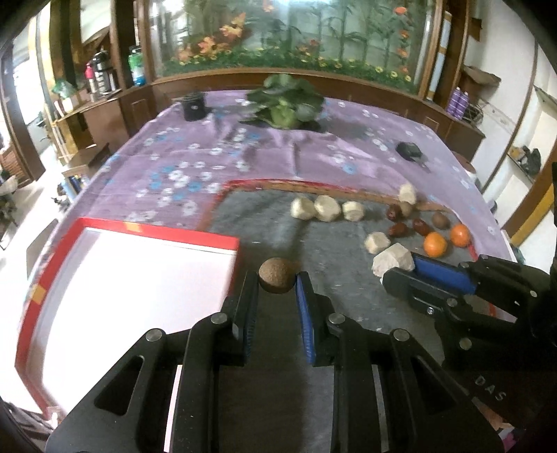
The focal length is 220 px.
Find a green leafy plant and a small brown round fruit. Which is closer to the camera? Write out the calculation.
Green leafy plant: at (287, 102), depth ≈ 36.6 cm
Small brown round fruit: at (277, 273), depth ≈ 11.4 cm
Comparison: 11.4 < 36.6
Closer: small brown round fruit
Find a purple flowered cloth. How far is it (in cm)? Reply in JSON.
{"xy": [165, 176], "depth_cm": 31.1}
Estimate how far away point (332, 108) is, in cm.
52.4
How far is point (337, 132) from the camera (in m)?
0.423
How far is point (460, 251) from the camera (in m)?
0.231
